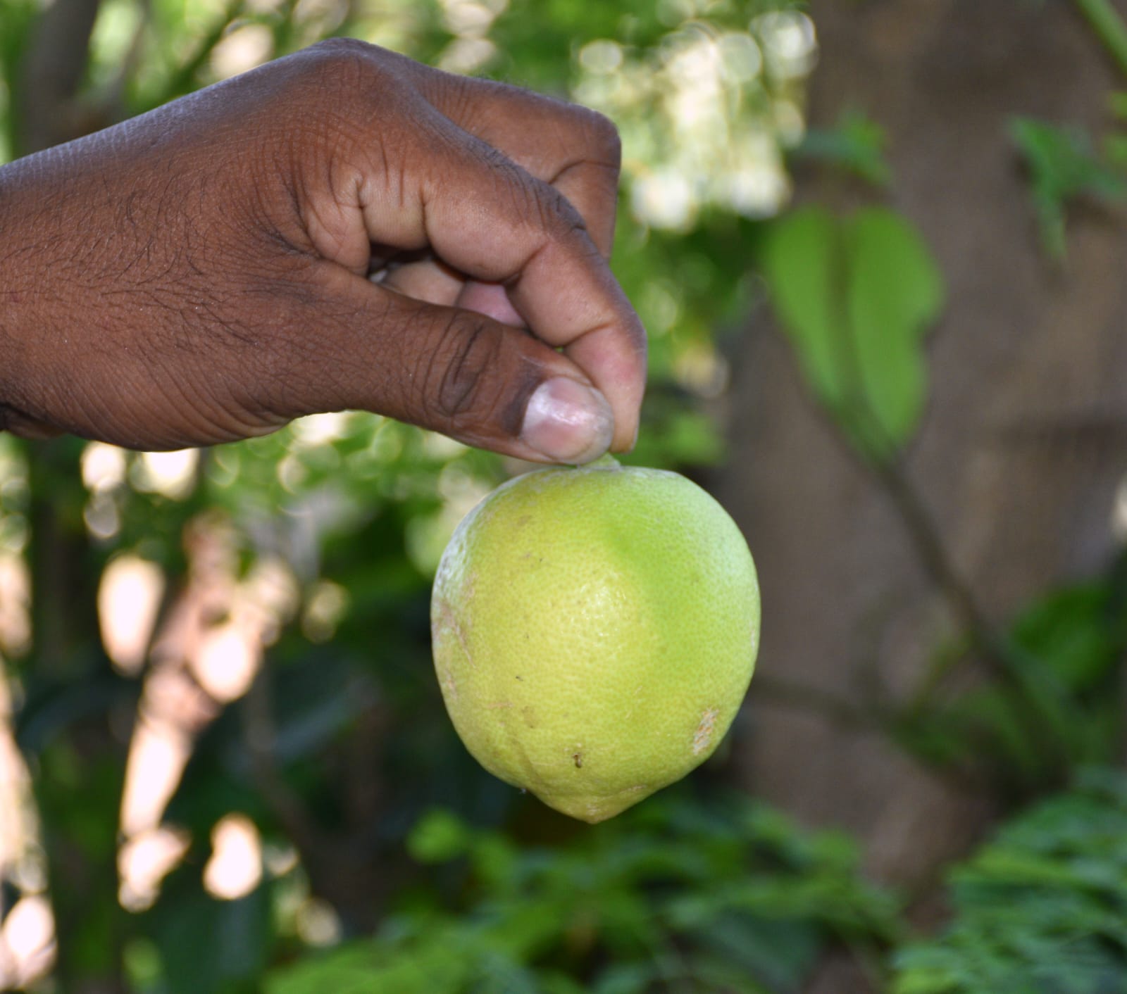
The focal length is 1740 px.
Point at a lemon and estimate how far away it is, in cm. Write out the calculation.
Position in the image: (593, 632)
Edge pixels: (556, 808), (634, 470)
Size in the image = √((634 − 556)² + (808 − 470)²) = 347 px
True size ≈ 7.0 cm
Depth = focal length × true size / size in the image = 1740 × 7.0 / 347 = 35.1 cm
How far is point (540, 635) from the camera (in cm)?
34.4
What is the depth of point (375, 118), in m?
0.336
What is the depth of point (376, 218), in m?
0.343
